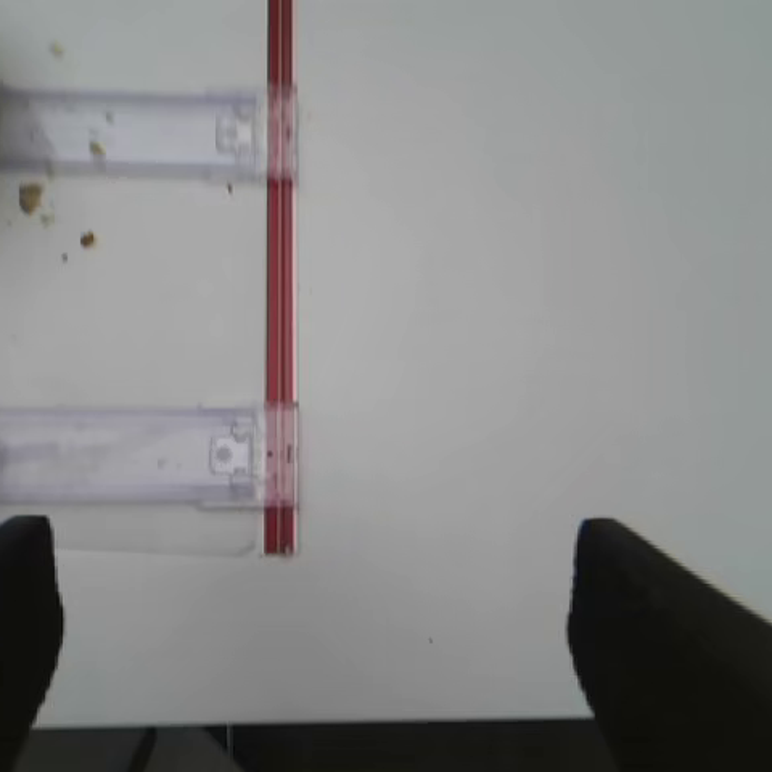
[request] Compute the lateral displacement of the red strip located at (282, 523) from the center of the fingertips. (in centimeters)
[reply] 1 left
[request] Say the depth of the red strip located at (282, 523). (in centimeters)
[reply] 28
